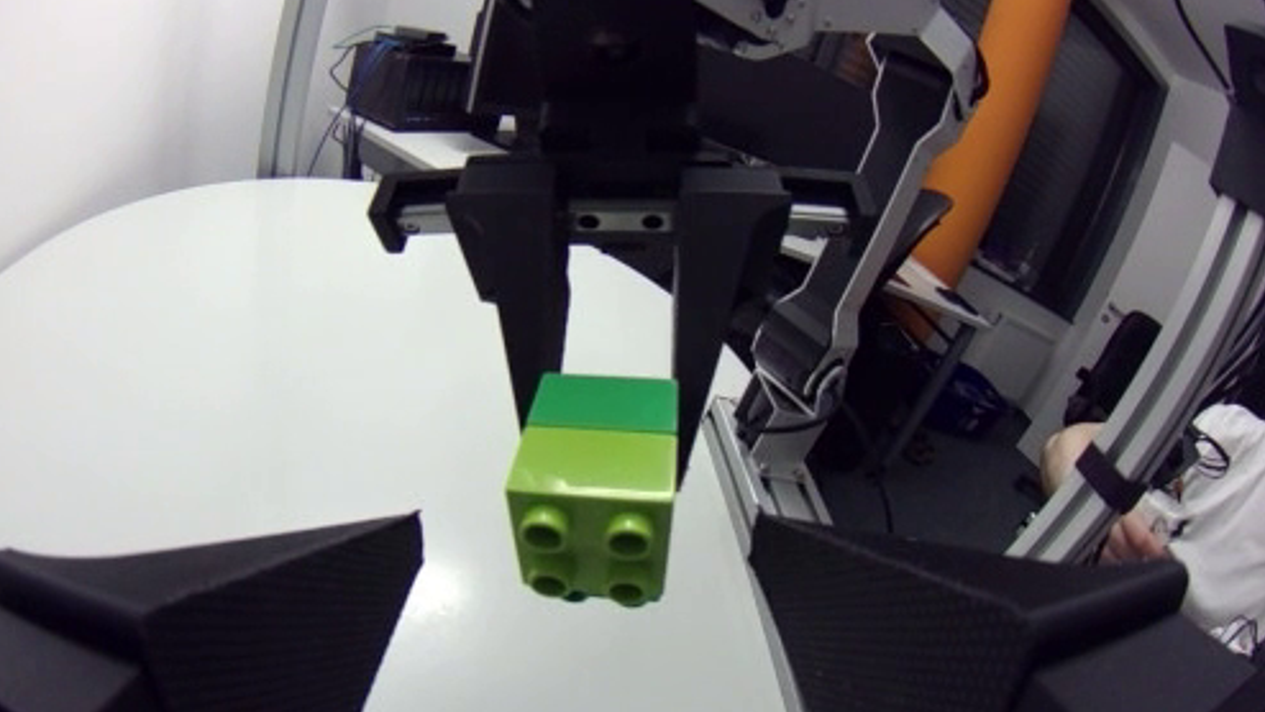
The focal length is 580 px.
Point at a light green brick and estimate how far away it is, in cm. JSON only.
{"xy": [590, 508], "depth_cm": 10.3}
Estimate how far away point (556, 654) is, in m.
0.337
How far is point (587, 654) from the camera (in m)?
0.343
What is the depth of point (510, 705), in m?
0.298
